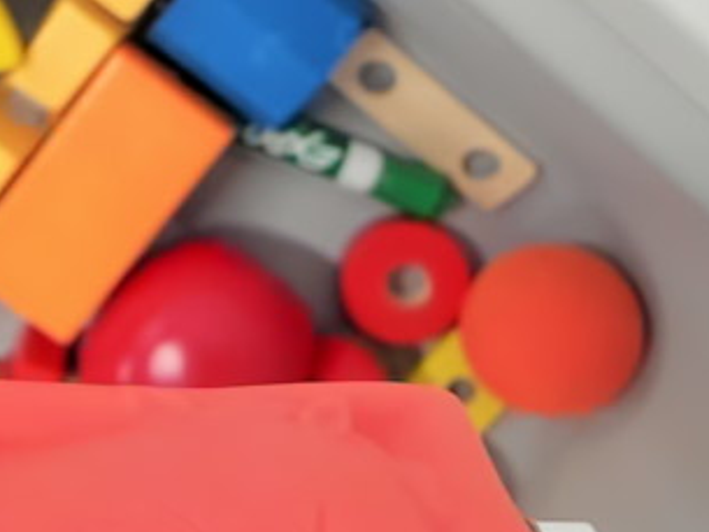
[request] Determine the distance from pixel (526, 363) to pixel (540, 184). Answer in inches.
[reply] Straight-line distance, pixel (526, 363) to pixel (540, 184): 2.8 inches.
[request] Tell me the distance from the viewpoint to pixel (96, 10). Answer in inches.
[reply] The depth of pixel (96, 10) is 14.3 inches.
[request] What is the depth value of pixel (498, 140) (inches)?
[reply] Pixel (498, 140) sits 16.5 inches from the camera.
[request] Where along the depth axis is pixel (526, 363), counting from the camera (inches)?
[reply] The depth of pixel (526, 363) is 15.8 inches.
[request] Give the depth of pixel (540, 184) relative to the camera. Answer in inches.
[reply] Pixel (540, 184) sits 17.1 inches from the camera.
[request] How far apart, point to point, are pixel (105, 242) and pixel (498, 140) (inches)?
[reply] Measured in 3D, the distance from pixel (105, 242) to pixel (498, 140) is 5.6 inches.
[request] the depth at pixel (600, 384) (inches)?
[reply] The depth at pixel (600, 384) is 16.0 inches.
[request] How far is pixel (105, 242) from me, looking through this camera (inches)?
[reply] The distance between the lens and pixel (105, 242) is 14.8 inches.
